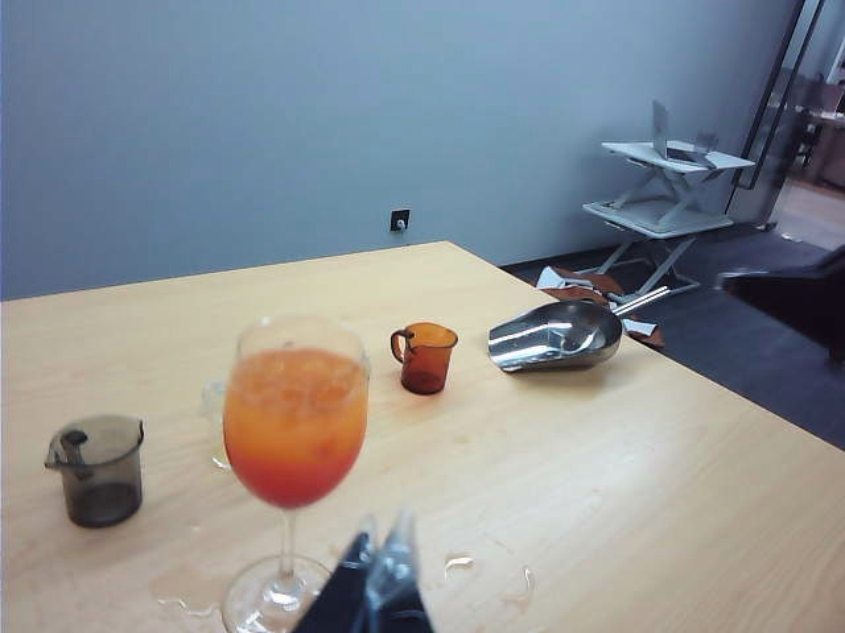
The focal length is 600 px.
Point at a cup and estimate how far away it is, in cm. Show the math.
Location: (429, 342)
Edge pixels: (409, 389), (428, 323)
Size in the image = √((428 - 409)² + (389 - 323)²) = 69 px
Physical size ≈ 7.5 cm
Distance = focal length · physical size / size in the image = 600 · 7.5 / 69 = 65.2 cm
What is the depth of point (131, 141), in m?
1.697
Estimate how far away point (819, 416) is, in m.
2.283
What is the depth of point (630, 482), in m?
0.564
